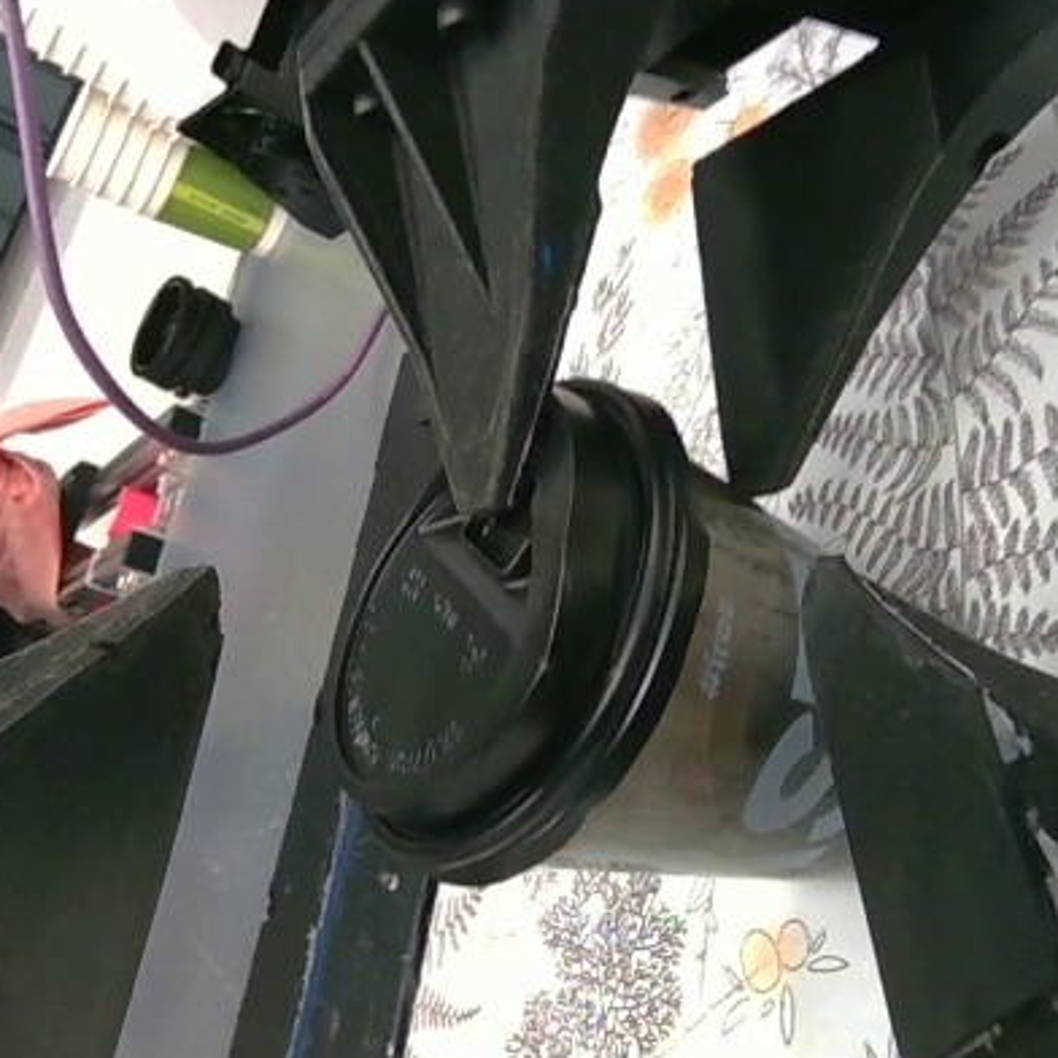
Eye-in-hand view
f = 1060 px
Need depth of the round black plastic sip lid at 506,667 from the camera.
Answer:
About 16.2 cm.
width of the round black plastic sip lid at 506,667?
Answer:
About 8.6 cm.
